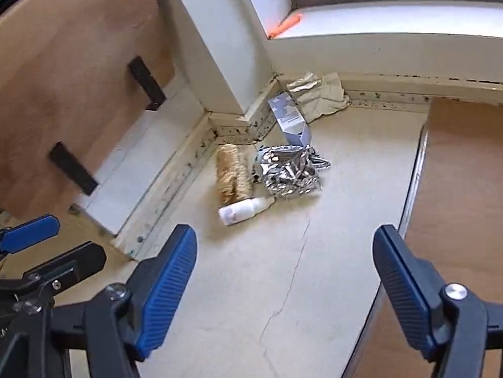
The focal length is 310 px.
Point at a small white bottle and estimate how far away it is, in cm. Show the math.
Pixel: (248, 208)
Endpoints: (220, 218), (274, 198)
Span in pixels = sqrt((274 - 220)^2 + (218 - 198)^2) = 58 px
Real span ≈ 7.4 cm
Distance from the camera = focal length * real span / span in pixels = 310 * 7.4 / 58 = 39.6 cm
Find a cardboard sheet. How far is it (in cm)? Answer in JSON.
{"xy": [478, 219], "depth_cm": 27.7}
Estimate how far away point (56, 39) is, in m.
0.227
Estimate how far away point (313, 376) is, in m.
0.236
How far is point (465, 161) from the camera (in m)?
0.328
